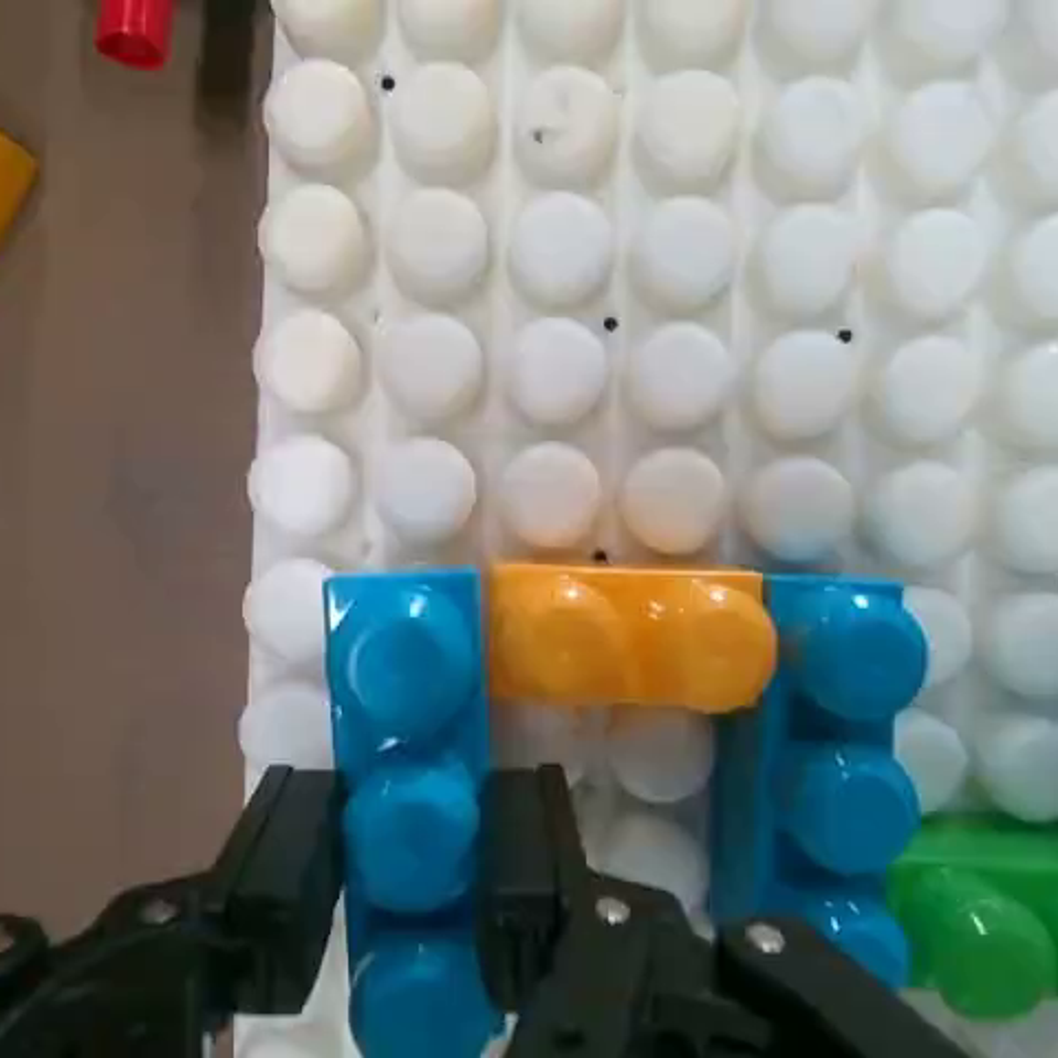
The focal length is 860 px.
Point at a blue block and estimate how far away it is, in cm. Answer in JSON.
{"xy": [812, 794], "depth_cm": 17.7}
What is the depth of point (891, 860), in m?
0.174
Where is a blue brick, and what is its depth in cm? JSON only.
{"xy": [406, 651], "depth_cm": 13.3}
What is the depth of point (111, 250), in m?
0.254
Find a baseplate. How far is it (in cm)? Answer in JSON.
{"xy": [779, 285], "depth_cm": 21.2}
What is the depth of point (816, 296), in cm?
21.1
